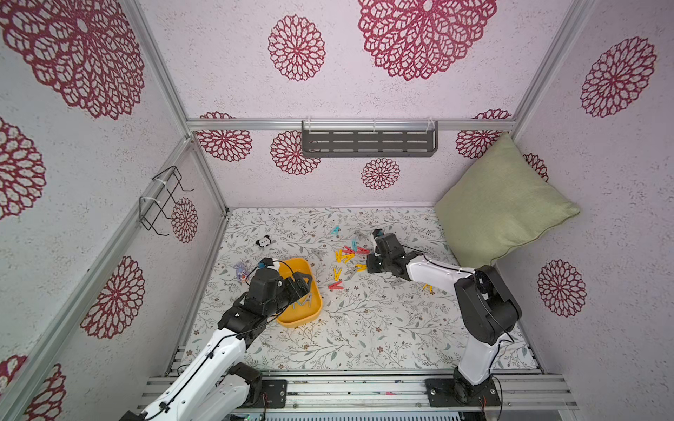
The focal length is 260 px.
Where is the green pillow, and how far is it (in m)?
(503, 202), 0.865 m
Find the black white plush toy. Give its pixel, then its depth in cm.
(263, 242), 108.9 cm
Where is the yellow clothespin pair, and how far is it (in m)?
(340, 257), 1.051 m
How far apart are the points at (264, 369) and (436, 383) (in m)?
0.519
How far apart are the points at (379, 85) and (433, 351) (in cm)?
88.7
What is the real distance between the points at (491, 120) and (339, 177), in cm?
61.5
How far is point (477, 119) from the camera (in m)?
0.966
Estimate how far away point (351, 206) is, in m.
1.261
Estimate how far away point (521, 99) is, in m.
0.904
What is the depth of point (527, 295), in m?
0.925
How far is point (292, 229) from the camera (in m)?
1.158
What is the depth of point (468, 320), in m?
0.528
